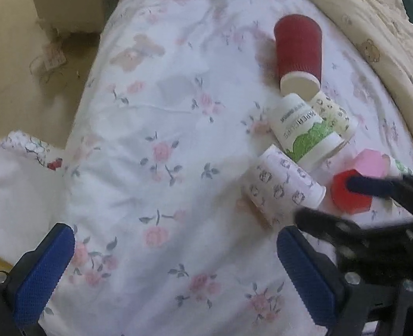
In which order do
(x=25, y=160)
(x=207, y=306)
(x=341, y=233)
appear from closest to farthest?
(x=341, y=233) < (x=207, y=306) < (x=25, y=160)

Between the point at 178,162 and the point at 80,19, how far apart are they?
30.03 inches

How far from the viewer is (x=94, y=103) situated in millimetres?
229

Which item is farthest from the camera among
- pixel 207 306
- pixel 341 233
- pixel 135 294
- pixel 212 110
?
pixel 212 110

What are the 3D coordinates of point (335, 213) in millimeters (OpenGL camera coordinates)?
(181, -63, -295)

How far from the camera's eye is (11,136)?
467 millimetres

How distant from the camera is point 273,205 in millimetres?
215

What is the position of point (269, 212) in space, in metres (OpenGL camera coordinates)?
(0.061, -0.042, -0.222)

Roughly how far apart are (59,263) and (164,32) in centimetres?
29.6

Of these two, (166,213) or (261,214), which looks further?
(261,214)

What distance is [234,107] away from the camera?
290 millimetres

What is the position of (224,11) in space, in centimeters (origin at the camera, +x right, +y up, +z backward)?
(3.9, 26.6, -34.9)

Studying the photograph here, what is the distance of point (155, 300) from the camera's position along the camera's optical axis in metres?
0.181

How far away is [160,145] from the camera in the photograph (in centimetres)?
23.7

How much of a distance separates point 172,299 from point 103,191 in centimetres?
11.5

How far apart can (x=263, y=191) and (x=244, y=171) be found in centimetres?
5.1

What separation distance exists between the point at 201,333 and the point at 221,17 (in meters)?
0.429

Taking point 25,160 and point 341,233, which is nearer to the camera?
point 341,233

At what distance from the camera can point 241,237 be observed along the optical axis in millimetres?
238

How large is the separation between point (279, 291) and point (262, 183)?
12.6 cm

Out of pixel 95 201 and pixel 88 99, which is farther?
pixel 88 99

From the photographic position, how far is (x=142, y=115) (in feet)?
0.749

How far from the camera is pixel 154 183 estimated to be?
0.733ft
